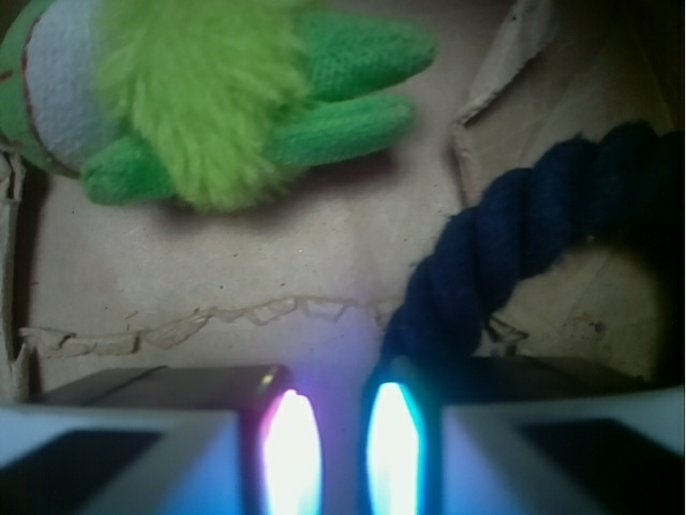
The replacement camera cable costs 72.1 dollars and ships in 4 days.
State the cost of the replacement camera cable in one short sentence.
The replacement camera cable costs 72.1 dollars.
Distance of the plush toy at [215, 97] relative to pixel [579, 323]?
8.7 centimetres
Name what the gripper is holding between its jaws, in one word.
Nothing
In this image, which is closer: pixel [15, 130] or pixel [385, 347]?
pixel [15, 130]
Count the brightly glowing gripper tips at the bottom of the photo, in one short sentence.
There are two brightly glowing gripper tips.
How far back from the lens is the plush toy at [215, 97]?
5.4 centimetres
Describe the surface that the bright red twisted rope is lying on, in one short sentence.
The twisted rope is dark blue, not red, and it lies on worn cardboard.
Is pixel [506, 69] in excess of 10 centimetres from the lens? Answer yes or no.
no
